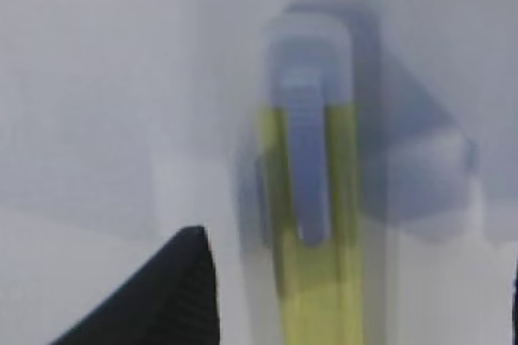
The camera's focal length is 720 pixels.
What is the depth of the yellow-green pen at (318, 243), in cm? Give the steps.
Physical span ≈ 1.4 cm
Endpoints: (274, 246), (358, 242)
Apparent span = sqrt((358 - 274)^2 + (246 - 242)^2) = 84 px
Depth = focal length * physical span / apparent span = 720 * 1.4 / 84 = 12.0 cm
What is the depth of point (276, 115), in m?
0.112
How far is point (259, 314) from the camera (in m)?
0.141
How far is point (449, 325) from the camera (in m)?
0.142
